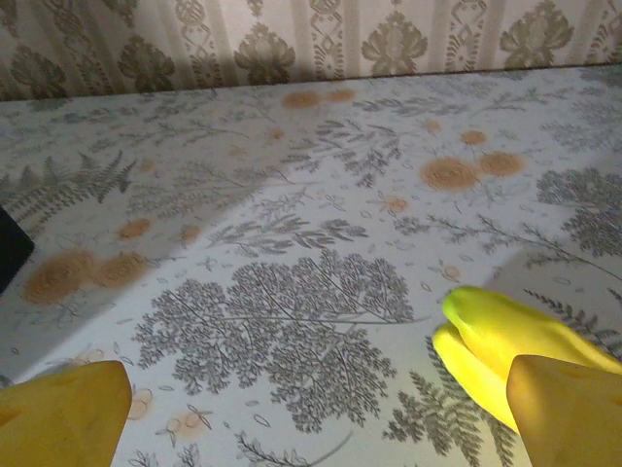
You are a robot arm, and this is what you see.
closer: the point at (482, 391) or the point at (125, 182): point at (482, 391)
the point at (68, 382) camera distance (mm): 79
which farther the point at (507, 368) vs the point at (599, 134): point at (599, 134)
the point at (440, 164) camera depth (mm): 295
